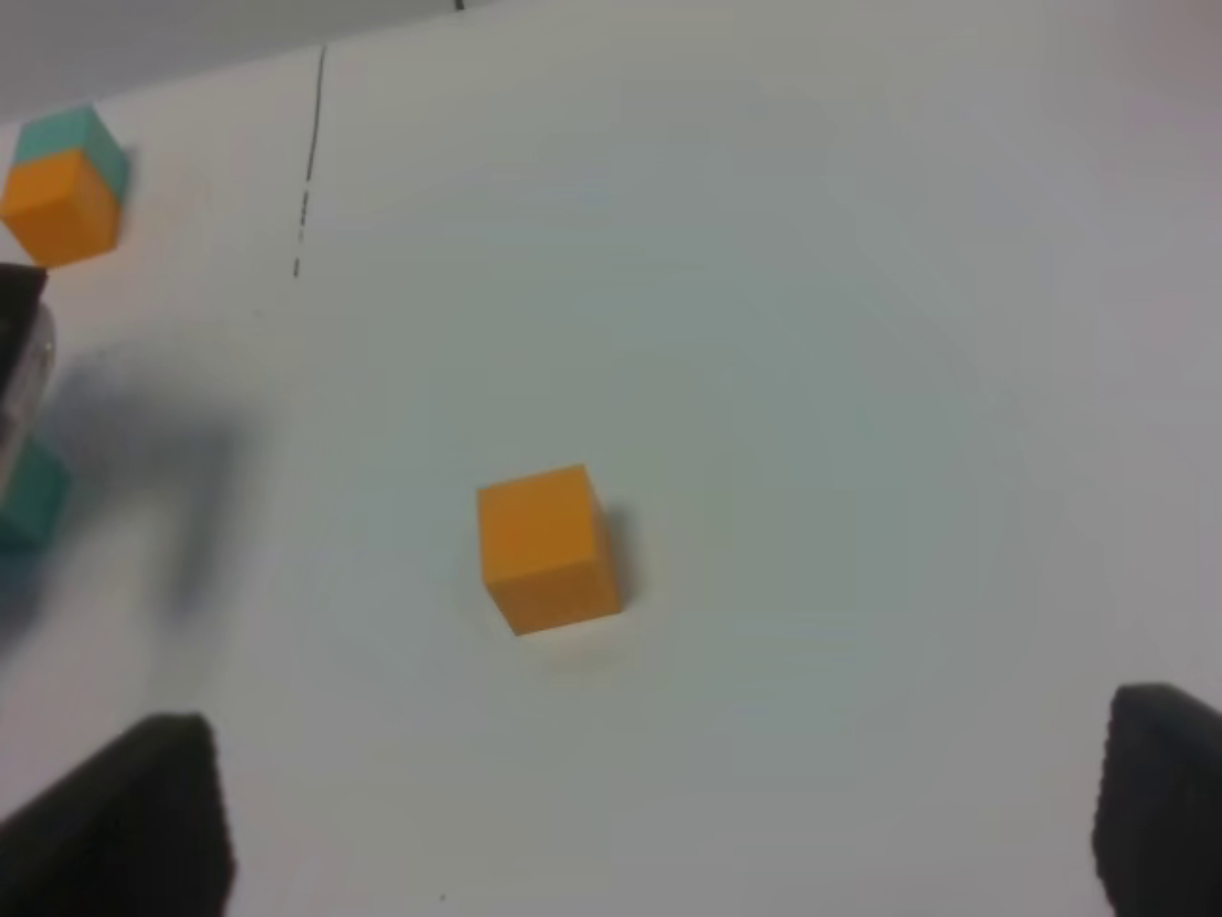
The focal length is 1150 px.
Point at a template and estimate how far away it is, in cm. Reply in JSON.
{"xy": [62, 188], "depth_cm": 59.2}
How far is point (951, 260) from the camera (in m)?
0.49
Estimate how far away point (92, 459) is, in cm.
51.1
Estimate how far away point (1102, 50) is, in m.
0.56
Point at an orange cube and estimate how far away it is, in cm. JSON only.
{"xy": [547, 551], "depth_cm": 38.1}
